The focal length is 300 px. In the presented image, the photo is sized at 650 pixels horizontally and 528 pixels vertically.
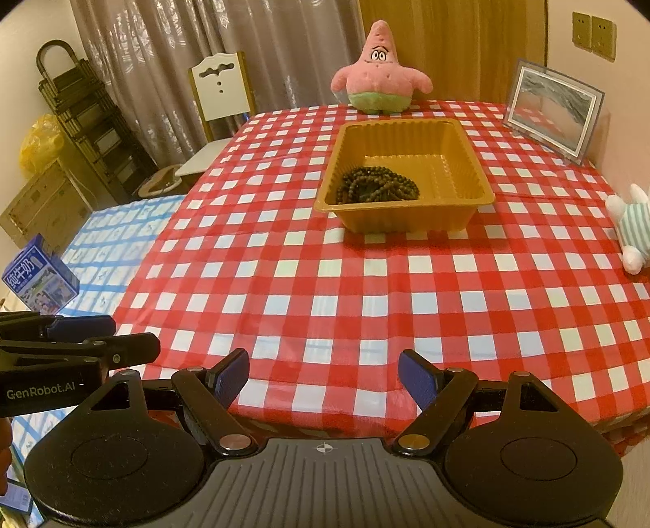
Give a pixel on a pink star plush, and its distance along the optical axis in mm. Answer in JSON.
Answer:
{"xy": [380, 74], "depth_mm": 586}

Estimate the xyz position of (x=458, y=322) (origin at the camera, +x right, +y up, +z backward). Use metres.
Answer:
(0.133, -0.057, -0.280)

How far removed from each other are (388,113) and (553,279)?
1.824 feet

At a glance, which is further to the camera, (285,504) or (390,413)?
(390,413)

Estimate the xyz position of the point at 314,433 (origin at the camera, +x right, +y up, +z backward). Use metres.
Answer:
(-0.009, -0.146, -0.235)

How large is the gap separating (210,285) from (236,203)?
0.588 feet

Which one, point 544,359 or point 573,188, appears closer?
point 544,359

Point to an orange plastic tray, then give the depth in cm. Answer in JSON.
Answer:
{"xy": [460, 178], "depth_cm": 40.6}

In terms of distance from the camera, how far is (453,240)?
35.8 centimetres

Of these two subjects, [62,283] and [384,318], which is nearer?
[384,318]

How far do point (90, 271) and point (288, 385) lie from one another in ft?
3.675

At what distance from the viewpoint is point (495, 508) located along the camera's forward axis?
3.1cm

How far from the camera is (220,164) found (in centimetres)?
61.4

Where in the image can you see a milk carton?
(39,278)

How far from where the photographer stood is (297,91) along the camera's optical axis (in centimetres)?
152.0

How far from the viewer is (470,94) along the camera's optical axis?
0.670 m

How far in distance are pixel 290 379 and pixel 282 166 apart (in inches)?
16.32

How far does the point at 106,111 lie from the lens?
159.2cm

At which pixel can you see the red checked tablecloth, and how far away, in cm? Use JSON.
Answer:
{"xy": [366, 285], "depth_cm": 33.7}

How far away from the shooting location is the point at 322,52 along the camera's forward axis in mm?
1331

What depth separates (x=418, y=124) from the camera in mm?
477
